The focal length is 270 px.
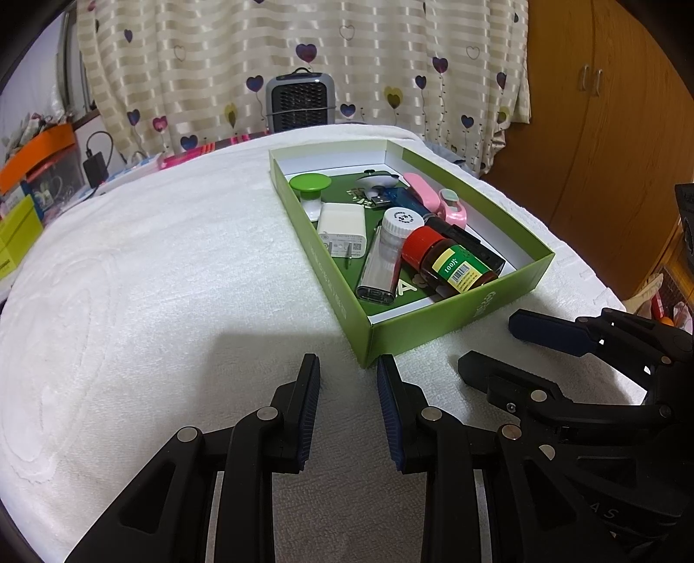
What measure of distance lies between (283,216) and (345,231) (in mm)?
80

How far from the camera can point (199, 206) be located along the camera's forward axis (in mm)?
240

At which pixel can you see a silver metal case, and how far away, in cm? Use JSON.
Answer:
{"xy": [378, 277], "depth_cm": 15.4}

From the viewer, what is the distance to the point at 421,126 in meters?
0.698

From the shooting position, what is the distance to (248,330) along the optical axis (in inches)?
5.62

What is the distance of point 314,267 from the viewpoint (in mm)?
167

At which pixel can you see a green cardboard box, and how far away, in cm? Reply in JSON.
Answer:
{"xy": [434, 331], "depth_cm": 13.1}

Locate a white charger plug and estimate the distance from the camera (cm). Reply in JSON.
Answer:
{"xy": [341, 232], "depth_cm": 16.6}

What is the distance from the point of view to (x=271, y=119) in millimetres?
375

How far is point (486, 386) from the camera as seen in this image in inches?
4.26

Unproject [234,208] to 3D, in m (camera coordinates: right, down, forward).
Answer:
(-0.108, -0.083, 0.233)

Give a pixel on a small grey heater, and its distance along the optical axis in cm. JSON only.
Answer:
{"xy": [302, 102], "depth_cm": 35.8}

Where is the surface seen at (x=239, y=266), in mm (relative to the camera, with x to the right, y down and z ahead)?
(-75, -20, 178)

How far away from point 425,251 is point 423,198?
0.082 metres

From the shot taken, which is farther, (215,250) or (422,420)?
(215,250)

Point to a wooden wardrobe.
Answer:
(607, 108)

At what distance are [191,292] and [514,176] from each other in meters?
1.070

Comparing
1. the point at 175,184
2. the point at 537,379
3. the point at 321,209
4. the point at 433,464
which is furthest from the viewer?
the point at 175,184

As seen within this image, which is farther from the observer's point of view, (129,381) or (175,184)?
(175,184)

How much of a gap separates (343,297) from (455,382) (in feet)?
0.234

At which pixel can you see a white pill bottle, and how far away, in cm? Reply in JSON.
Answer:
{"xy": [397, 230], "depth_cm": 15.9}

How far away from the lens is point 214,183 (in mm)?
275

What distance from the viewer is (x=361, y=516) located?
3.15 inches
